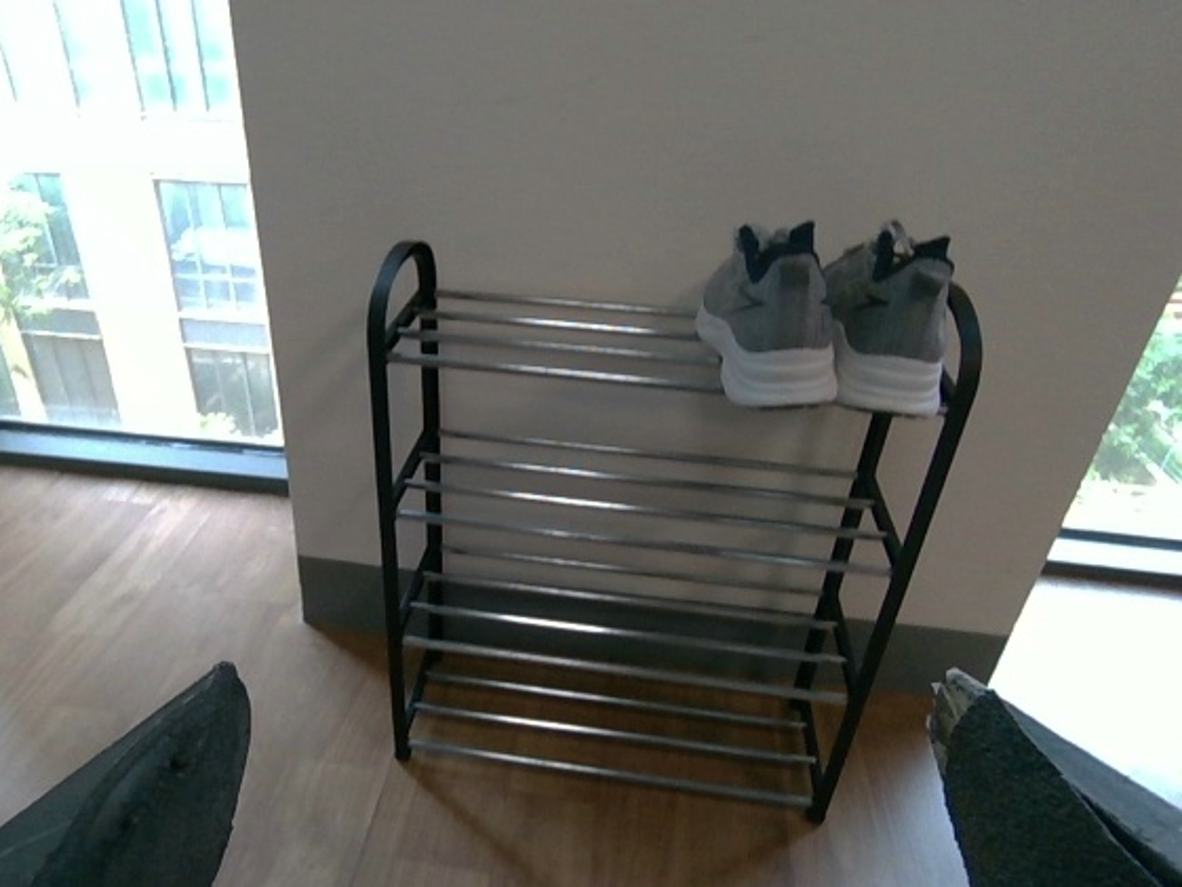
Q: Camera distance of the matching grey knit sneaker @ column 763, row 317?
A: Maybe 599 mm.
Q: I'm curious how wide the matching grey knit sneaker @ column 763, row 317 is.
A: Looks like 103 mm.
